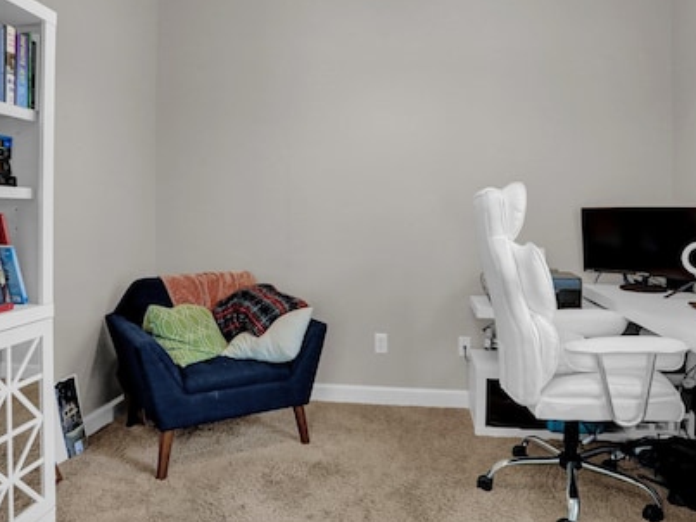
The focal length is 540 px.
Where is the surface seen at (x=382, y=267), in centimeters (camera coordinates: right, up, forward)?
(21, -3, 329)

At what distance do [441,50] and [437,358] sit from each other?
1.83 m

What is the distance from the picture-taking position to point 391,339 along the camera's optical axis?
3.32 meters

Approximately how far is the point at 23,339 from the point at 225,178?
183 centimetres

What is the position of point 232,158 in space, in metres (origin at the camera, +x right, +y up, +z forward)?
(-0.73, 0.65, 3.33)

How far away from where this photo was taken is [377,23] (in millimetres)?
3168

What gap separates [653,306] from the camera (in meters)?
2.39

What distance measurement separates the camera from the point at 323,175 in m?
3.28

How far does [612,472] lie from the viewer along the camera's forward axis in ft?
7.36

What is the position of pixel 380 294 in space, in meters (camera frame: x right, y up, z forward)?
(0.19, -0.20, 3.30)

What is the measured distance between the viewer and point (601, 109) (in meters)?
3.07

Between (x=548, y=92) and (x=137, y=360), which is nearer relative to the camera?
(x=137, y=360)

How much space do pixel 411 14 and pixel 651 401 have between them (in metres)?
2.38

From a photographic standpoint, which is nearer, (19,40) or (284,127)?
(19,40)

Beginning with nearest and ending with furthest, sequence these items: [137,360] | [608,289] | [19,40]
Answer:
1. [19,40]
2. [137,360]
3. [608,289]

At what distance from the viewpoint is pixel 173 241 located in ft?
11.2

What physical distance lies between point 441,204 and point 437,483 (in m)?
1.53

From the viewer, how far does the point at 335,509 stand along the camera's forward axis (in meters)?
2.17

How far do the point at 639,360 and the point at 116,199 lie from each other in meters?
2.63

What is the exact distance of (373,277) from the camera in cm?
329

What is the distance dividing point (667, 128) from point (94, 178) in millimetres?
3147

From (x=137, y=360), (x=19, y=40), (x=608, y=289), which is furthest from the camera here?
(x=608, y=289)
